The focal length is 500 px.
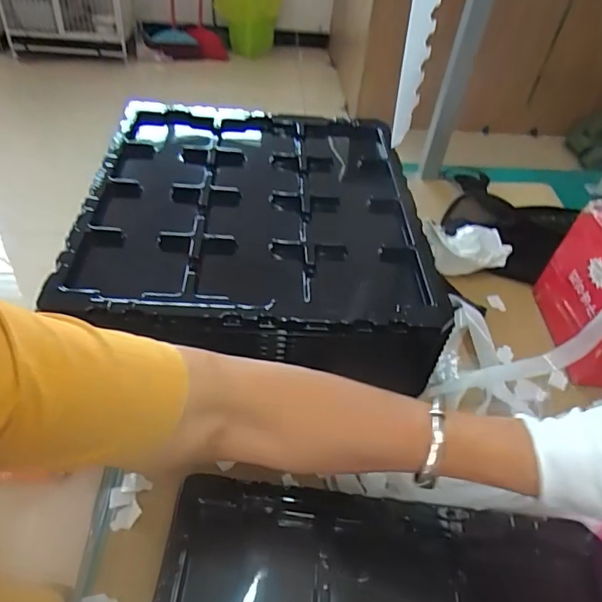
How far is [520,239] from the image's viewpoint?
79.7 centimetres

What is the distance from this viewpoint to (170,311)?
38.5 cm

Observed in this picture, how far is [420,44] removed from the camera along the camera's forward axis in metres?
0.400

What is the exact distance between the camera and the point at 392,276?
54.1cm

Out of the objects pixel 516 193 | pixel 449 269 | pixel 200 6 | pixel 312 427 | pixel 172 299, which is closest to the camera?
pixel 312 427

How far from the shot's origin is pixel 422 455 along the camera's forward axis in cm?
32.2

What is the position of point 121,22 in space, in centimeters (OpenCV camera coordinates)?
(-79.3, -122.9, 216.9)

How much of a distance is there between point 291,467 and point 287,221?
0.908 ft

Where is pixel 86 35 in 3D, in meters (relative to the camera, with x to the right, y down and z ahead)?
(-0.945, -1.171, 2.159)

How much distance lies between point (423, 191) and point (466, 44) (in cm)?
22.3

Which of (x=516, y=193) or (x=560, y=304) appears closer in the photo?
(x=560, y=304)

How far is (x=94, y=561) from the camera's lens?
39.7 cm

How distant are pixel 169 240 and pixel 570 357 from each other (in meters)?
0.400

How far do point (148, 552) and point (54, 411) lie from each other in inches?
8.61

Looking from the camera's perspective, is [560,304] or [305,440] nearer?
[305,440]

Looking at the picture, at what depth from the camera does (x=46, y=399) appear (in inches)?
9.15

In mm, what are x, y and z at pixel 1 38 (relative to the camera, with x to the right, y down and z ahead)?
(-1286, -1124, 2084)

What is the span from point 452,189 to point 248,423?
65.3cm

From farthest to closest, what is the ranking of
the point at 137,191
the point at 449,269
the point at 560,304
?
the point at 449,269, the point at 560,304, the point at 137,191

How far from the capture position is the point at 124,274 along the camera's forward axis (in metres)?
0.465

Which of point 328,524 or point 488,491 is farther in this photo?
point 488,491

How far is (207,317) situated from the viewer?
388 millimetres

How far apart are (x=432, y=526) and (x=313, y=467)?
0.131m
